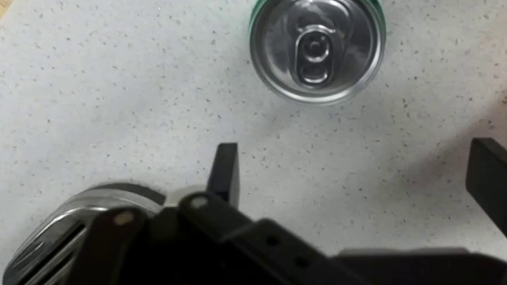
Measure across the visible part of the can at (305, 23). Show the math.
True size: about 5.1 cm
Endpoints: (249, 23), (385, 23)
Apparent size = 385 - 249 = 136 px
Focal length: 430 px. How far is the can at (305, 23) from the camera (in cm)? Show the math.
Distance = focal length * true size / apparent size = 430 * 5.1 / 136 = 16.1 cm
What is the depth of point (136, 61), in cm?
29.2
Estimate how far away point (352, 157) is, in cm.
30.4
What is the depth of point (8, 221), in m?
0.37
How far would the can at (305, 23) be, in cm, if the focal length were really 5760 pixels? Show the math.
Distance = focal length * true size / apparent size = 5760 * 5.1 / 136 = 216.0 cm
